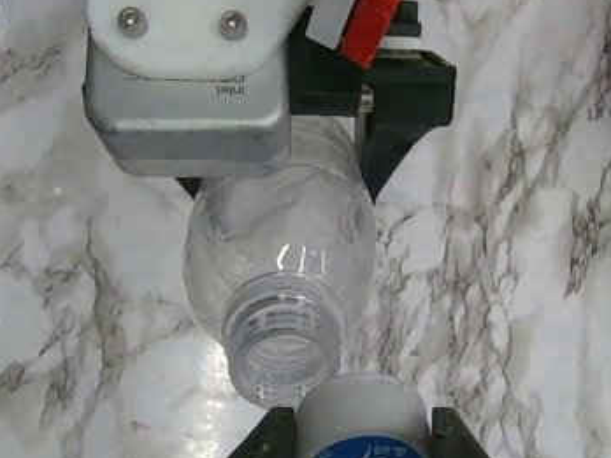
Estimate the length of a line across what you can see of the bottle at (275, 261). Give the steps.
Real size ≈ 5.4 cm
Endpoints: (185, 261), (373, 261)
Size in the image = 373 - 185 = 188 px
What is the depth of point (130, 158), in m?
0.151
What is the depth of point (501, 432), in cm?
51.1
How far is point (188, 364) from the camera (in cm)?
42.2
